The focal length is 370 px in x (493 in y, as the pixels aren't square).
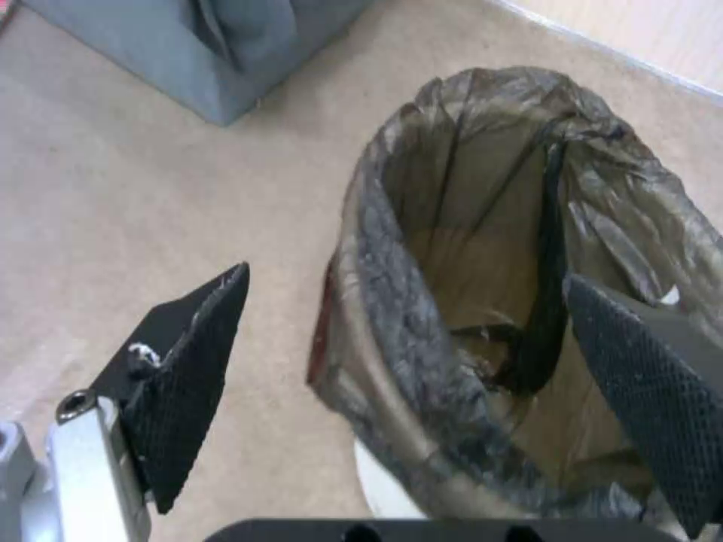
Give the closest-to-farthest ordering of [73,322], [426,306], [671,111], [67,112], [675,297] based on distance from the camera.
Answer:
[426,306], [675,297], [73,322], [67,112], [671,111]

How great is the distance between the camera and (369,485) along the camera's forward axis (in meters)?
0.347

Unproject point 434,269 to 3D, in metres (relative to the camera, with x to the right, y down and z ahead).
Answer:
(0.074, -0.003, 0.377)

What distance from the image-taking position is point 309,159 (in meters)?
0.629

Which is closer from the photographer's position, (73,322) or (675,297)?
(675,297)

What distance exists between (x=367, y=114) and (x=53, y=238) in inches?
20.25

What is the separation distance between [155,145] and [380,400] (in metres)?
0.594

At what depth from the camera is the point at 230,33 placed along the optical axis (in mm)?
505

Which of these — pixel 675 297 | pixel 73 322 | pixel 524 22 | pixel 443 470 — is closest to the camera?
pixel 443 470

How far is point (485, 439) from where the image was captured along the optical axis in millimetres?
160

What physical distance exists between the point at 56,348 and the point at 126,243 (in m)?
0.130

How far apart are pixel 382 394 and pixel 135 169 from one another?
56.8cm

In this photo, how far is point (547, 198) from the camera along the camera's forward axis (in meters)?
0.313

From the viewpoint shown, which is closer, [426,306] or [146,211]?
[426,306]

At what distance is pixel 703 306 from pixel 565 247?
9.9 cm

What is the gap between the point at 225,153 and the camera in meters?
0.616

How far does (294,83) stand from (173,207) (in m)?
0.316

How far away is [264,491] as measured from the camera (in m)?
0.371

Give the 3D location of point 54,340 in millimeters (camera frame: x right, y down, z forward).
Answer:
(-356, 58, 423)

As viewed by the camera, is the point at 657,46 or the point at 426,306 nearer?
the point at 426,306

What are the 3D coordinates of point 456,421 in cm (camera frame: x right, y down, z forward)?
(4.1, 4.8, 16.2)

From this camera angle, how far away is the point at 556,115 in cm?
27.9

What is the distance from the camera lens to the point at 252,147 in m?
0.628
